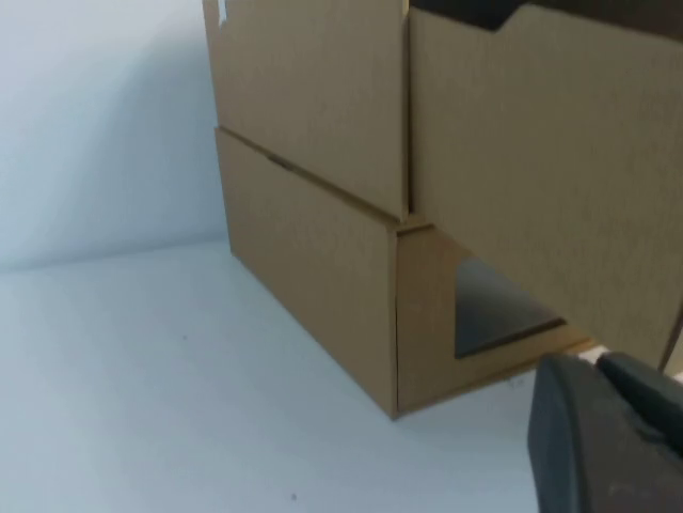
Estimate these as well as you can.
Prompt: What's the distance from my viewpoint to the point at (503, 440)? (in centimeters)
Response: 35.0 cm

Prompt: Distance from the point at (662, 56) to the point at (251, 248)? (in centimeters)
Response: 37.8 cm

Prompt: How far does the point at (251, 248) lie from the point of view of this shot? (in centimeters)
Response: 52.5 cm

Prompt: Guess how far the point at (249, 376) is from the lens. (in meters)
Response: 0.415 m

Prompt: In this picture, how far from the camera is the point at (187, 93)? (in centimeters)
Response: 56.4 cm

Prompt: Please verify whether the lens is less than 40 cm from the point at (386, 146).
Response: yes

